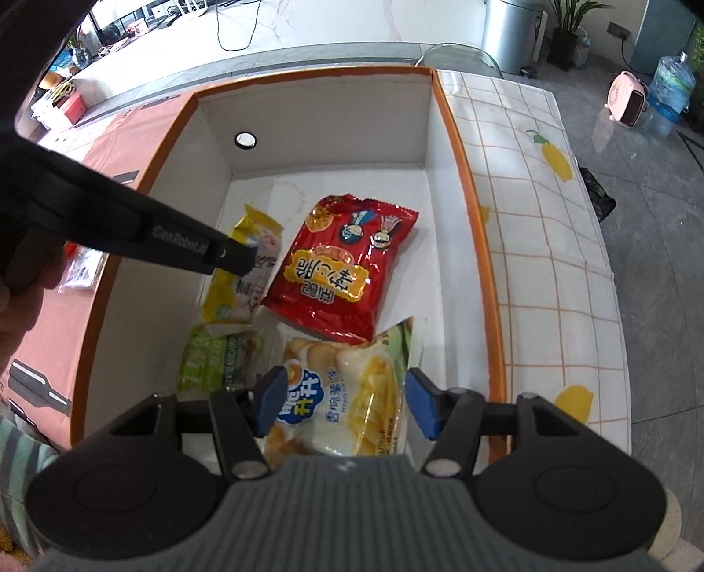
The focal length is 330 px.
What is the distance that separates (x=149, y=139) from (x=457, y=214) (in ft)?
1.554

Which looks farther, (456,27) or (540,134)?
(456,27)

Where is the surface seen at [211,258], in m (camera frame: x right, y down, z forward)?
(-0.058, -0.016, 0.131)

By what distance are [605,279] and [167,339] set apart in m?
0.413

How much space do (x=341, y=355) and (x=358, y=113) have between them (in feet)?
0.684

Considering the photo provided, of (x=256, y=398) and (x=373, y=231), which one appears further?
(x=373, y=231)

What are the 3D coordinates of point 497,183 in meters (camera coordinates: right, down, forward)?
(0.154, -0.116, 0.301)

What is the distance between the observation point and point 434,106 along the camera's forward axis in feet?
0.753

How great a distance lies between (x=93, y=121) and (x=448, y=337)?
2253mm

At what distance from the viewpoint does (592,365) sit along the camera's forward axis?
0.225 m

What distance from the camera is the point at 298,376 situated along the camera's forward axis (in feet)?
0.669

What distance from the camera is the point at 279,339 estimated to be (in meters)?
0.250

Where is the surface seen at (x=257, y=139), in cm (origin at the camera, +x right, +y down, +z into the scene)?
(-9.0, -15.4, 29.0)

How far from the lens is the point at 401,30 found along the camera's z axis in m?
1.178

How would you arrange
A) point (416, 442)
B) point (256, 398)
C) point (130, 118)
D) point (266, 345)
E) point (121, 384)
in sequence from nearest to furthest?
1. point (256, 398)
2. point (121, 384)
3. point (416, 442)
4. point (266, 345)
5. point (130, 118)

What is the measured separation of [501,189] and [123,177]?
493 millimetres

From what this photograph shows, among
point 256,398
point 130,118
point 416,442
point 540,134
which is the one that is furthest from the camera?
point 130,118

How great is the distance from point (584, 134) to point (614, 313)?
1.130 m

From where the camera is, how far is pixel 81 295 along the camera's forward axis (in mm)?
295

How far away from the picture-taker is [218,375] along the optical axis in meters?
0.213

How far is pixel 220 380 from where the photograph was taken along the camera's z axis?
0.212 m

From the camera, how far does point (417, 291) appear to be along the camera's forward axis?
0.260 metres

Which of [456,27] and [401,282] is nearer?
[401,282]
